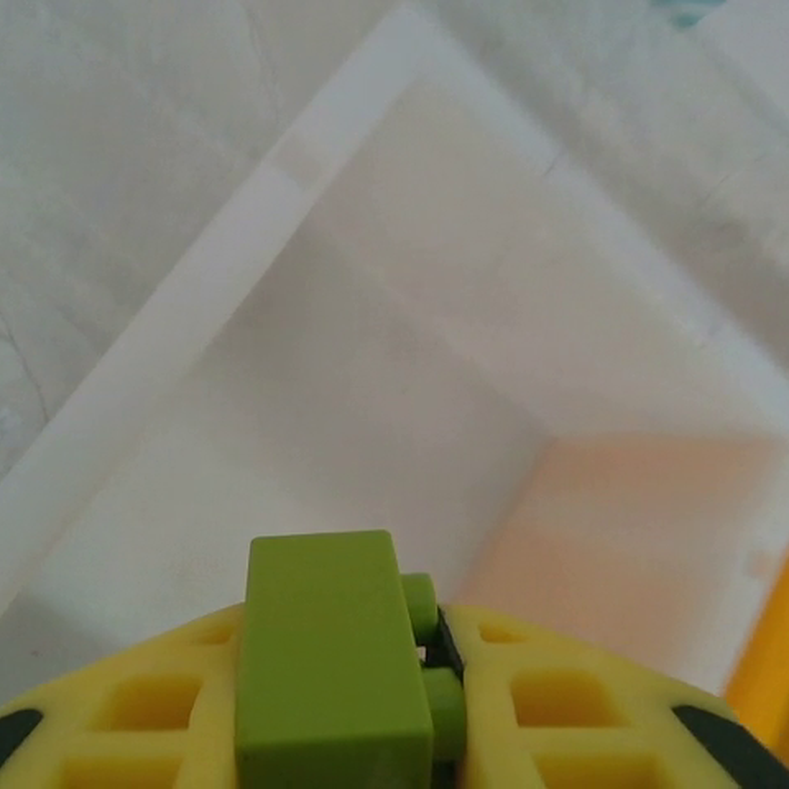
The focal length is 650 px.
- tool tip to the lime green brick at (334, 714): 3.0 centimeters.
